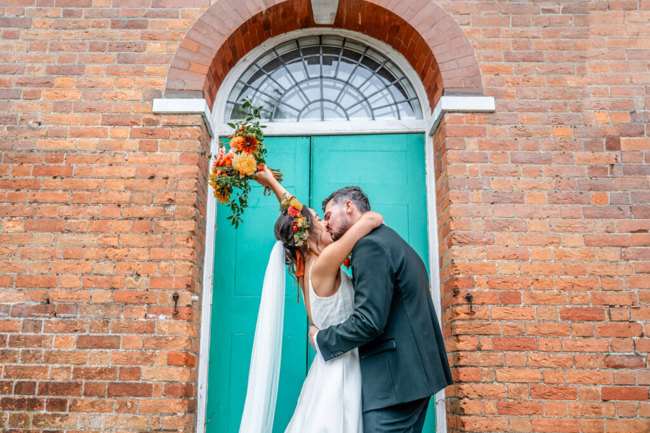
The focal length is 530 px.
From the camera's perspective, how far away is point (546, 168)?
4.19 metres

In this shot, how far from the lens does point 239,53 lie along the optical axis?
4863mm

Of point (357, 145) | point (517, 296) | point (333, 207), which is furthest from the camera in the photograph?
point (357, 145)

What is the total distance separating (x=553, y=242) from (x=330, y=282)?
188 centimetres

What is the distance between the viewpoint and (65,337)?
12.9ft

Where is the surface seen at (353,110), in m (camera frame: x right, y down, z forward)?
(0.27, -0.98, 4.94)

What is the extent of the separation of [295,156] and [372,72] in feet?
3.74

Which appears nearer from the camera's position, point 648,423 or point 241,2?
point 648,423

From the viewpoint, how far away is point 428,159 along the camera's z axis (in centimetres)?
469

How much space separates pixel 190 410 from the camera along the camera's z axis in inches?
154

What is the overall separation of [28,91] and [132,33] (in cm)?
98

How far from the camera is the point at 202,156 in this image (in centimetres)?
435

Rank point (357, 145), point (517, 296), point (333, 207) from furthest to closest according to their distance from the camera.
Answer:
1. point (357, 145)
2. point (517, 296)
3. point (333, 207)

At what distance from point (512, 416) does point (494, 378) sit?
0.27 metres

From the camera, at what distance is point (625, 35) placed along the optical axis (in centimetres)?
446

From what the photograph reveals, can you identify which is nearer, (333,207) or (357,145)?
(333,207)

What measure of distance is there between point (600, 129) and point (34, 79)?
4647mm

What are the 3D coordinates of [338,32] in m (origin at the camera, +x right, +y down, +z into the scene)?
(0.12, -1.74, 5.05)

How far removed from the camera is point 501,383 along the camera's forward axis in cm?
378

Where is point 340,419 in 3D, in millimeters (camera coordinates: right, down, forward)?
(89, 1154, 3039)

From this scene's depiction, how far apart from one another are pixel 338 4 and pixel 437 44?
3.20ft

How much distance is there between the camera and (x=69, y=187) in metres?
4.21
